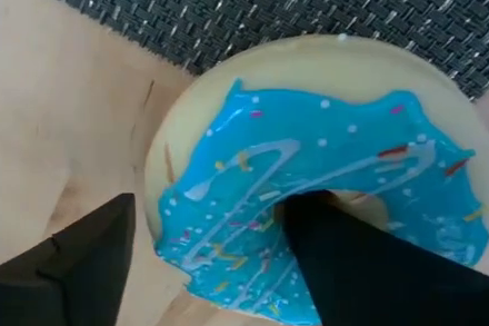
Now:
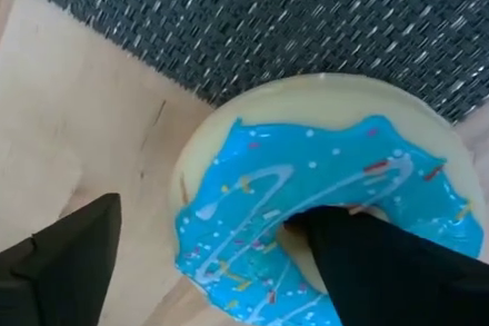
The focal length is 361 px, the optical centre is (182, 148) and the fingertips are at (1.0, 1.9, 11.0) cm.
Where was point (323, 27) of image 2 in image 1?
out of view
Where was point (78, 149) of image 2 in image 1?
[63, 144]
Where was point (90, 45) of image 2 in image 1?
[65, 22]
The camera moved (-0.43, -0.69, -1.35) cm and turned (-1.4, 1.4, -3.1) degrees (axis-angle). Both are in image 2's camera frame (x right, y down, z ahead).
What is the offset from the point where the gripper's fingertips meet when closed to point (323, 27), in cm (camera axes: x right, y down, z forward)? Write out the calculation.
Same point in image 1: out of view, so can't triangulate
Depth by eye ≈ 9.5 cm
Right of the camera = (x − centre x) × depth / focal length = (323 − 182) × 9.5 / 361 = 3.7 cm
Down from the camera = (y − centre y) × depth / focal length = (27 − 148) × 9.5 / 361 = -3.2 cm
Offset = (right, down, depth) − fingertips = (3.7, -3.2, 9.5) − (1.0, 1.9, 11.0) = (2.7, -5.1, -1.5) cm
Between the fingers? no
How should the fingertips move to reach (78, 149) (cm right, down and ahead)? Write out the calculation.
Same point in image 1: (63, 144)
Lens distortion: small
Corrected for the turn = (63, 144) rotated by (1.4, -1.4, 3.1) degrees = (54, 128)
Shift in x = 54 − 78 = -24 px
Pixels from centre = 54 − 182 = -128 px
Depth = (focal length × move right − pixels from centre × move ahead) / shift = (361 × (-0.43) − (-128) × (-1.35)) / (-24) = (-155.23 − 172.8) / (-24) = -328.03 / (-24) = 13.7 cm
Right of the camera = (x − centre x) × depth / focal length = (78 − 182) × 13.7 / 361 = -3.9 cm
Down from the camera = (y − centre y) × depth / focal length = (149 − 148) × 13.7 / 361 = 0.0 cm
Offset = (right, down, depth) − fingertips = (-3.9, 0.0, 13.7) − (1.0, 1.9, 11.0) = (-4.9, -1.9, 2.7) cm
Between the fingers? no
